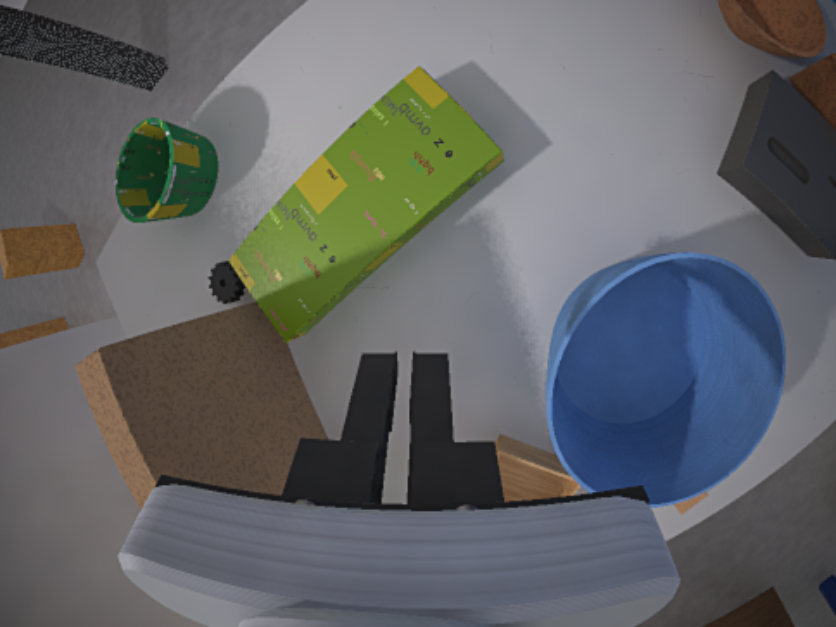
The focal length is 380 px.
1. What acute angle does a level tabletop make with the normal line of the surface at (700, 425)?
7 deg.
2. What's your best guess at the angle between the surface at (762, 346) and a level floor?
86 deg.
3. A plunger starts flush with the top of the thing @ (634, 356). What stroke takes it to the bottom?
8.4 cm.
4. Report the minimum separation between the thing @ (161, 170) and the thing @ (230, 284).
5.5 cm.
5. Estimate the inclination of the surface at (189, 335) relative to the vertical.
0 deg.
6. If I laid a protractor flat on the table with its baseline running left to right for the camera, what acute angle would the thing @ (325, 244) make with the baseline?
40 deg.
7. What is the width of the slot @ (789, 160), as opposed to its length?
1.2 cm.
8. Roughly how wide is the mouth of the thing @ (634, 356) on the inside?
13.1 cm.
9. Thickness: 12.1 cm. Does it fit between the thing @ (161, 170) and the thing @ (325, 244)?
No.
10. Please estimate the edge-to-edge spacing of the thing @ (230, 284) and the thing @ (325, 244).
1.3 cm.
